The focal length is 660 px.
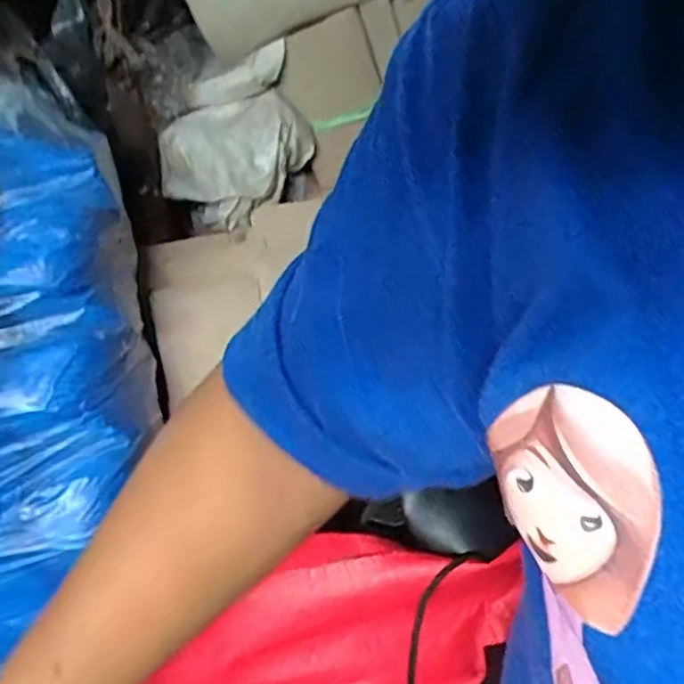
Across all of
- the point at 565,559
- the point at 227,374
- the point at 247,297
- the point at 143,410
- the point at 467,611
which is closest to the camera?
the point at 565,559

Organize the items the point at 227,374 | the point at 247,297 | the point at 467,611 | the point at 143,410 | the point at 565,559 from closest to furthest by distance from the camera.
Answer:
the point at 565,559 < the point at 227,374 < the point at 467,611 < the point at 143,410 < the point at 247,297

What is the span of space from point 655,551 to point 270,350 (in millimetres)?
182

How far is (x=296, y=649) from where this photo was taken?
413 mm

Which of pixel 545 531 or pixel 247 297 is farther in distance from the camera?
pixel 247 297

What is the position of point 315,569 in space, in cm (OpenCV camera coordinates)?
(-1.6, 13.4, 39.0)

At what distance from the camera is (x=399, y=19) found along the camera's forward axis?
69.6 cm

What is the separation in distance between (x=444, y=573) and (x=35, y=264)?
34.4 centimetres

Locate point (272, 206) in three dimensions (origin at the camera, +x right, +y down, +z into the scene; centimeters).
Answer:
(-7.3, -14.3, 69.6)

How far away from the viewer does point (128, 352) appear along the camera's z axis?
54.3 centimetres

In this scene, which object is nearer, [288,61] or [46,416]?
[46,416]

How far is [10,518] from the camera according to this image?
0.500 m

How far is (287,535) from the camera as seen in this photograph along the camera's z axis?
32.9 cm

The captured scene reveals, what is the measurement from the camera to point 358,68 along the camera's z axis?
2.258 feet

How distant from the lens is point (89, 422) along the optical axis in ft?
1.640

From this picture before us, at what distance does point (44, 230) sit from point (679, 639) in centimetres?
45.7

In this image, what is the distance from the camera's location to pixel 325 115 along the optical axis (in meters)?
0.696

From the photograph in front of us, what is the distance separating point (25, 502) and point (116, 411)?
94mm

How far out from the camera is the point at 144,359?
575 mm

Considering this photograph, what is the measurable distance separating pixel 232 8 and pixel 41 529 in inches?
18.62

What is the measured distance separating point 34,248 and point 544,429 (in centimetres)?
42.6

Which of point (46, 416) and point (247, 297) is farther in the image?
point (247, 297)

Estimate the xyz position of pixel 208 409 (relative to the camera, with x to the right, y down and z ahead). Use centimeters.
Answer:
(-6.3, 3.2, 31.1)
